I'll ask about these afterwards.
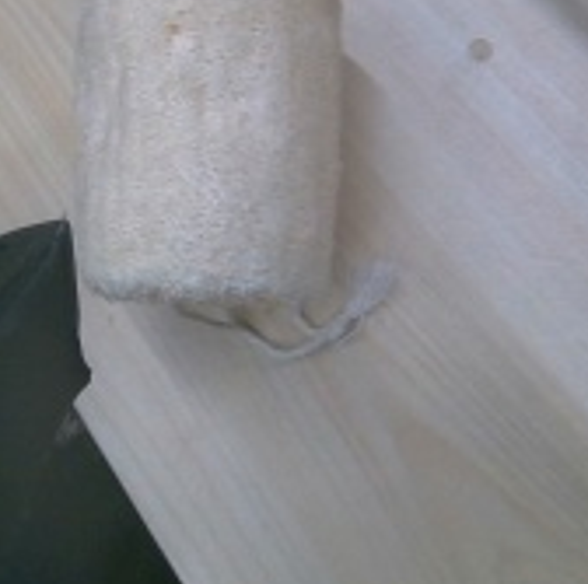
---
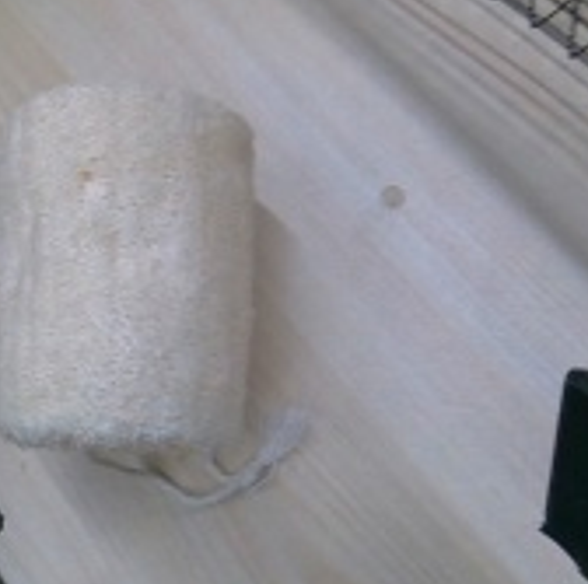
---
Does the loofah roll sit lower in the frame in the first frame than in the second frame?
no

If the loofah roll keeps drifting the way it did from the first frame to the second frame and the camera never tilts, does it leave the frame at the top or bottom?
bottom

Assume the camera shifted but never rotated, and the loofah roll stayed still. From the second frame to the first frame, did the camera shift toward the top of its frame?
no

